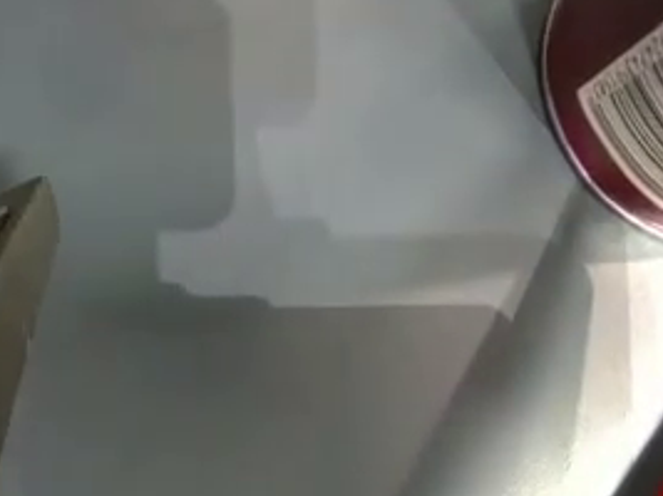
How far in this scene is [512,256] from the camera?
15.3 cm

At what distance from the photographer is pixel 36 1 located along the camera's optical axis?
15.4cm

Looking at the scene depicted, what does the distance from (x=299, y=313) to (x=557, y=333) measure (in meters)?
0.05

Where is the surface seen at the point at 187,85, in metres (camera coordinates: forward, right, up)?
(0.154, -0.027, 0.031)

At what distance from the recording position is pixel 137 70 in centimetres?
15.4

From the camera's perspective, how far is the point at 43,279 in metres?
0.12

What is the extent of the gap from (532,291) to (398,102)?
0.143 ft

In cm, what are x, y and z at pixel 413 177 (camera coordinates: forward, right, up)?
(15.5, 1.5, 1.3)

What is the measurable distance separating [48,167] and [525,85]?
0.09 metres

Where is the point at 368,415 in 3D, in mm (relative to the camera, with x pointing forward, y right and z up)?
(146, 7, -30)

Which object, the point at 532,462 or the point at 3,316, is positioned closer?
the point at 3,316

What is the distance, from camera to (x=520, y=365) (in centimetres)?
15.0

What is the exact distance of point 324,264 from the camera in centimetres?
15.1

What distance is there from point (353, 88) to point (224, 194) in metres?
0.03

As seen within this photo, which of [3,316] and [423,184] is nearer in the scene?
[3,316]

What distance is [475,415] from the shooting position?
14.8cm

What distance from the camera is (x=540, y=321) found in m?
0.15

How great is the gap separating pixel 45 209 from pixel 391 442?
71mm

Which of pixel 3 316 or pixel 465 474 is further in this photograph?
pixel 465 474

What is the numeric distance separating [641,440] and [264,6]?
108mm

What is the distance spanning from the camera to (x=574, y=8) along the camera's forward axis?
148mm
